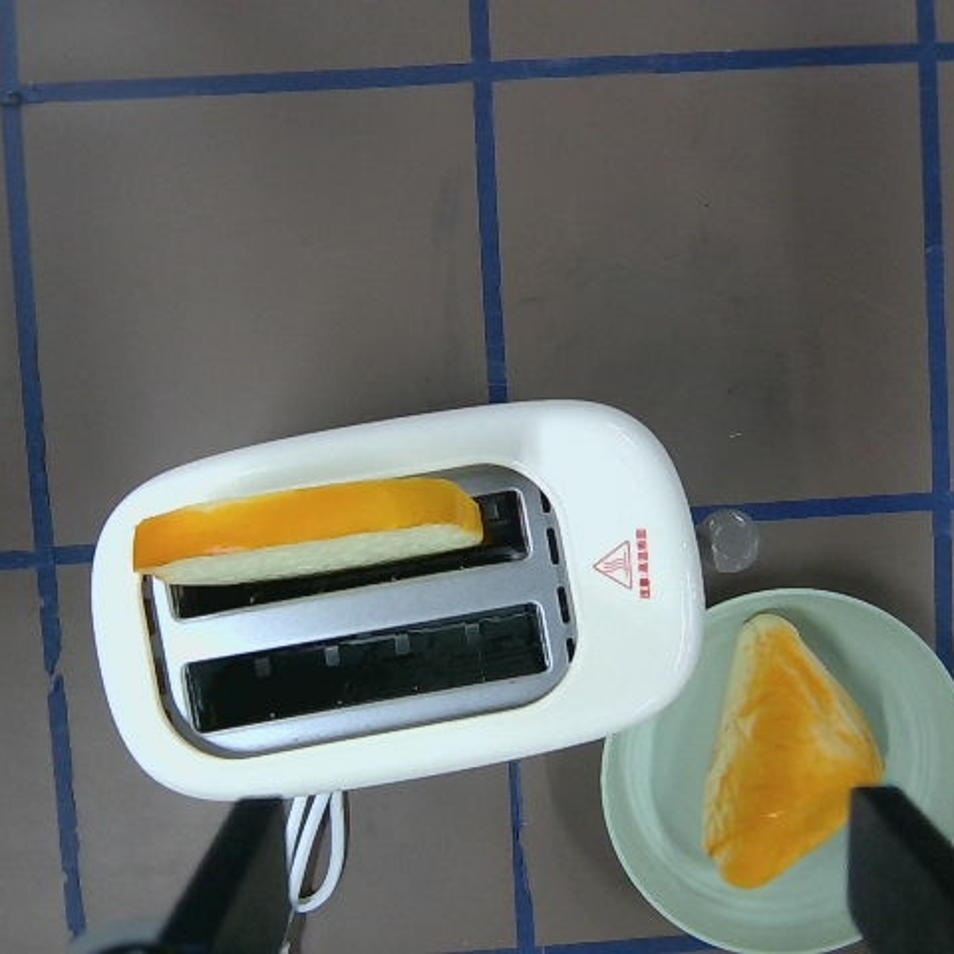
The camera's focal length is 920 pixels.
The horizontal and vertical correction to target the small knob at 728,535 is 78 mm to the right and 18 mm up.
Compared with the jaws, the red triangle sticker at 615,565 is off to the right.
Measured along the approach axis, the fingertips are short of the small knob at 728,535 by 198 mm.
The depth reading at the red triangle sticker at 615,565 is 333 mm.
